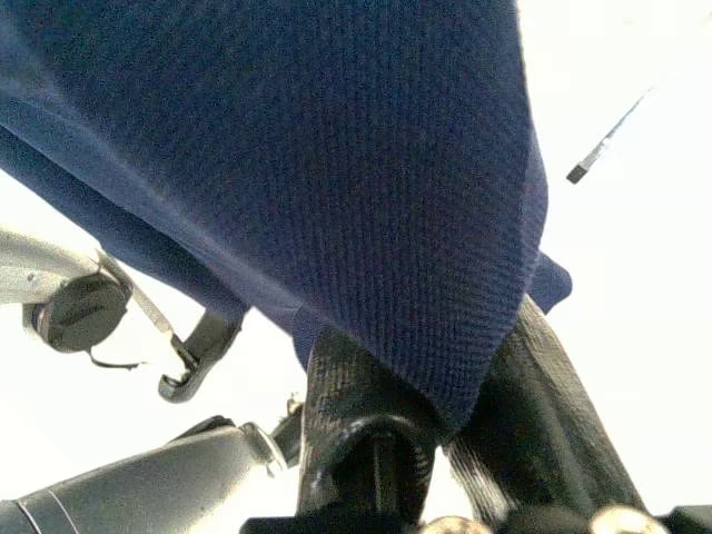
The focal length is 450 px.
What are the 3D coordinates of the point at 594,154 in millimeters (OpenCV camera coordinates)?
(441, -195, 818)

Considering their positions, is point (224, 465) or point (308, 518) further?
point (224, 465)

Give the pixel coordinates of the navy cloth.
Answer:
(333, 155)

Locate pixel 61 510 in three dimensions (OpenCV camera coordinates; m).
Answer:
(-0.156, 0.133, 0.236)

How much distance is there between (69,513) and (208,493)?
9.3 cm

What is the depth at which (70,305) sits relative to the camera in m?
0.429

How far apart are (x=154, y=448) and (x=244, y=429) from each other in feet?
0.347

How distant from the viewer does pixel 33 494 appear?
0.237 meters

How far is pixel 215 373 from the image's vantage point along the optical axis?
77.4cm

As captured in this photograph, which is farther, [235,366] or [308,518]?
[235,366]

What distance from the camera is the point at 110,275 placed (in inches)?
18.10

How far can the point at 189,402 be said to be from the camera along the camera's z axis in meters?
0.754

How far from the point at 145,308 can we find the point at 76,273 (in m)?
0.127

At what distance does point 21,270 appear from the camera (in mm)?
374

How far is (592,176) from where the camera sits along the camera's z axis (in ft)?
2.648

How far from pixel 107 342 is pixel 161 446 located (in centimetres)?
23.9

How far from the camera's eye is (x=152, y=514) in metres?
0.269
